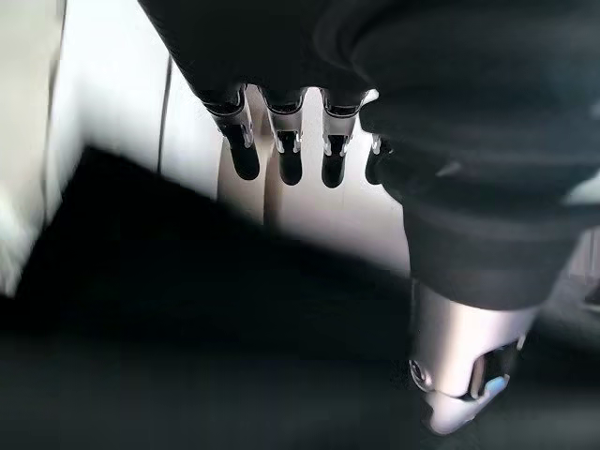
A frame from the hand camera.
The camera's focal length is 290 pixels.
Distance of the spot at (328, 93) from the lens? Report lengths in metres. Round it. 0.12 metres
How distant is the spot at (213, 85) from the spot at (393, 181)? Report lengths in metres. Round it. 0.07 metres
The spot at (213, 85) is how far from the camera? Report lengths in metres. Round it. 0.09 metres
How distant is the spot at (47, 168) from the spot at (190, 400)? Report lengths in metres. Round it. 0.53 metres
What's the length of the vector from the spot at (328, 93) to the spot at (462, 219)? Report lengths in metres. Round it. 0.09 metres
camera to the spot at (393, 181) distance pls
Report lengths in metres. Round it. 0.06 metres
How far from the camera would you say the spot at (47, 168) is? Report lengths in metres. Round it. 0.48 metres
